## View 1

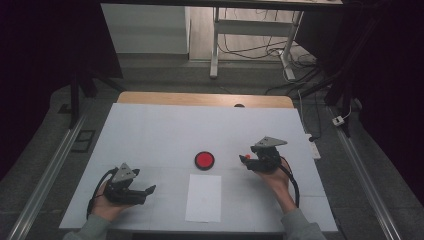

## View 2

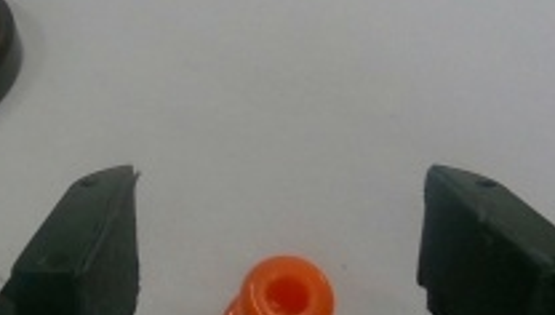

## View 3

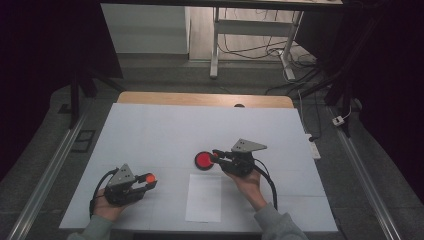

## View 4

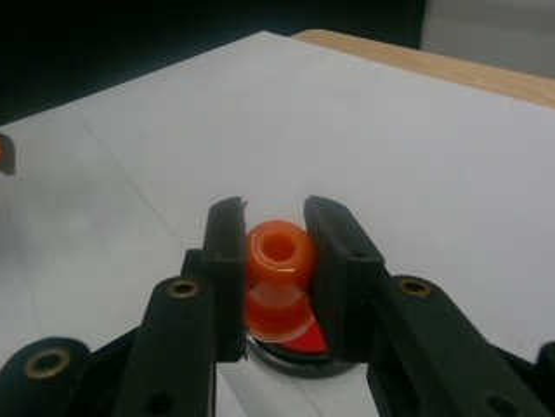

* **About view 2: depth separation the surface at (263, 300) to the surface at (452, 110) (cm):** 7.8
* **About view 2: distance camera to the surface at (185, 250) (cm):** 14.9
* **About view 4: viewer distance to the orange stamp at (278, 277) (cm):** 8.9
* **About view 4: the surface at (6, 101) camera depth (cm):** 46.0
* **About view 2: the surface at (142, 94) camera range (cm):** 17.9
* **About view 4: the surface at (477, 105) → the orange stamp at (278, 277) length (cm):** 31.4
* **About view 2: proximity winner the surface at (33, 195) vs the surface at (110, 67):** surface at (33, 195)
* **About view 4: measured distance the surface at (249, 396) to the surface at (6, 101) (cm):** 50.7
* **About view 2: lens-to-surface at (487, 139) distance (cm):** 17.8
